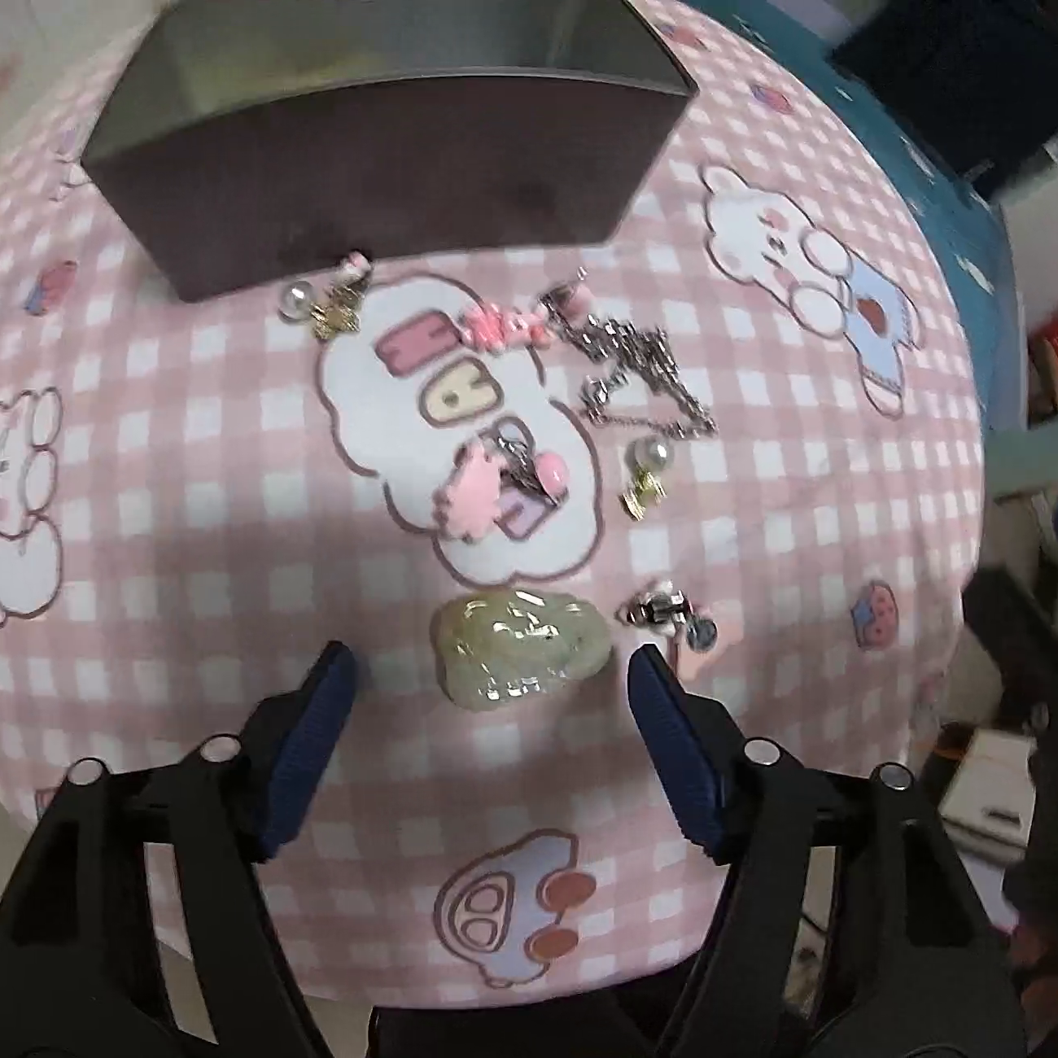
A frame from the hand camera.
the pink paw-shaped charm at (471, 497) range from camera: 120 millimetres
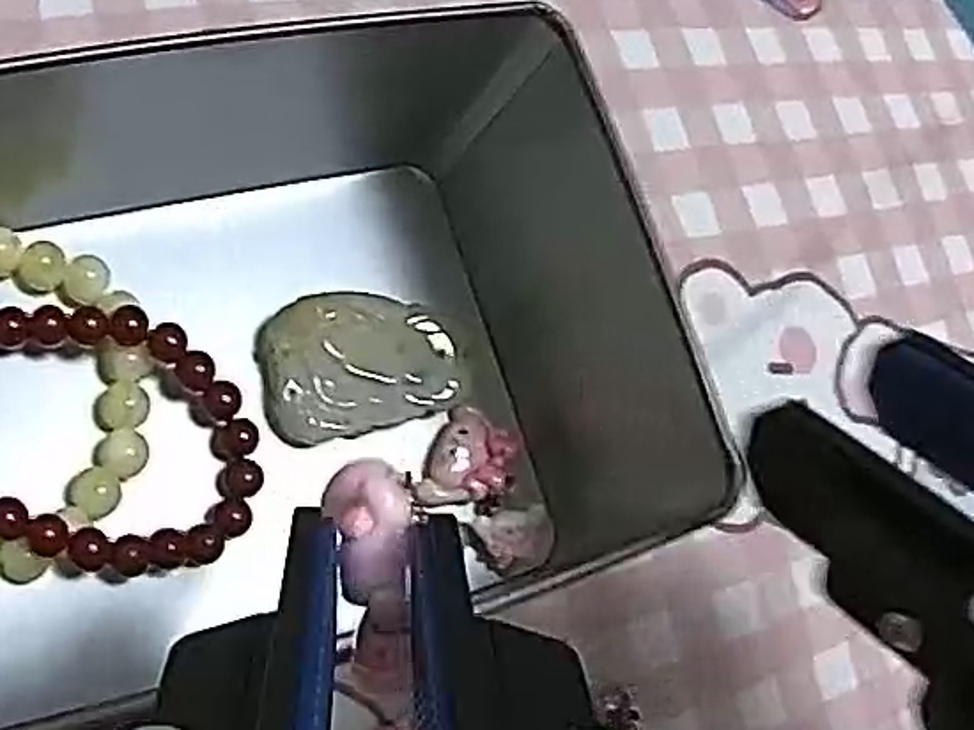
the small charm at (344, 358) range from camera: 214 millimetres
